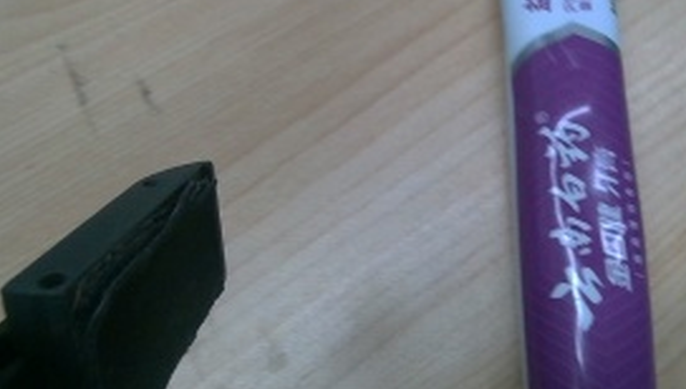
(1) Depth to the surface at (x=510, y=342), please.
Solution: 14.9 cm
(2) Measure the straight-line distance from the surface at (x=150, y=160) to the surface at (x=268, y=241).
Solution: 5.1 cm
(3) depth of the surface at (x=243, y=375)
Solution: 16.3 cm
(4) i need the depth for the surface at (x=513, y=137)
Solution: 15.1 cm
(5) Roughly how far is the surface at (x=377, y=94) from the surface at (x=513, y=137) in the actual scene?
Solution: 4.9 cm
